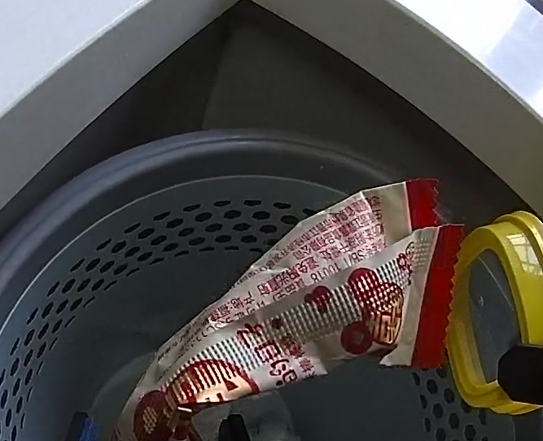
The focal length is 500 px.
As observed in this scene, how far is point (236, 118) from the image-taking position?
0.293m

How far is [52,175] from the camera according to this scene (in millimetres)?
173

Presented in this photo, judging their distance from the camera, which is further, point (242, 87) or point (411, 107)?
point (242, 87)

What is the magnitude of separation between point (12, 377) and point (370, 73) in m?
0.197

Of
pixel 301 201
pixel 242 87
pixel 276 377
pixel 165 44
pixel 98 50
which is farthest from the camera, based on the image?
pixel 242 87

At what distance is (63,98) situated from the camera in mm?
129

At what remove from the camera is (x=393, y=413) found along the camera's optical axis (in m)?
0.288

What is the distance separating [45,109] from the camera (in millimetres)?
124

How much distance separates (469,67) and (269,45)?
10.4cm

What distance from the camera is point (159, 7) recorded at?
14.6 centimetres

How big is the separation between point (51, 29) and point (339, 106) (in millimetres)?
153

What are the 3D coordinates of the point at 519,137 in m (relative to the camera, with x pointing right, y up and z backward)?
(0.101, 0.036, -0.182)

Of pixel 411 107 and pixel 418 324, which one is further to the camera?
pixel 411 107

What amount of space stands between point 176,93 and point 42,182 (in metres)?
0.096

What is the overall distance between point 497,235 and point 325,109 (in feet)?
0.406

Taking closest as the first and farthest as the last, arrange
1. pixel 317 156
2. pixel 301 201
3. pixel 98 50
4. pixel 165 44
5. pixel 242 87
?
pixel 98 50 → pixel 165 44 → pixel 317 156 → pixel 301 201 → pixel 242 87

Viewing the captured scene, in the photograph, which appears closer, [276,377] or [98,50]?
[276,377]

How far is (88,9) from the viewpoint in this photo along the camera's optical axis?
130 mm

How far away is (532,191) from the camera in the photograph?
0.194m

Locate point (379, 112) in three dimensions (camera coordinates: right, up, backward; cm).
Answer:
(5.3, 5.2, -23.2)

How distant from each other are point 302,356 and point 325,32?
0.486 ft

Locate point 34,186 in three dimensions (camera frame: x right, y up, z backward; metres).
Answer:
(-0.086, 0.014, -0.169)

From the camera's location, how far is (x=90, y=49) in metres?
0.126
